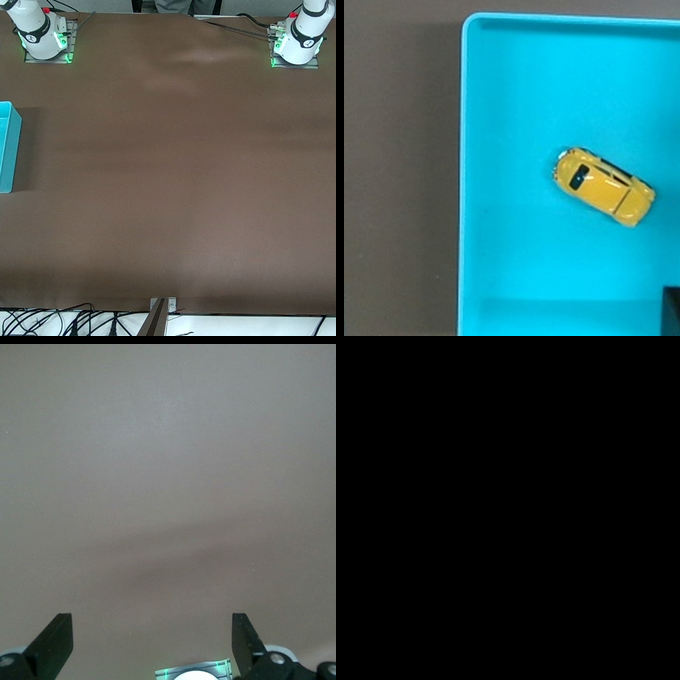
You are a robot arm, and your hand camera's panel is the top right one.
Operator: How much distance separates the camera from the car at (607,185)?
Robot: 21.2 in.
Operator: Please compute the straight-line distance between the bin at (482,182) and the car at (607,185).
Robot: 5.0 in.
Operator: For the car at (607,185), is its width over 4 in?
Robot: Nope.
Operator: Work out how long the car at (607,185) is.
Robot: 4.1 in.
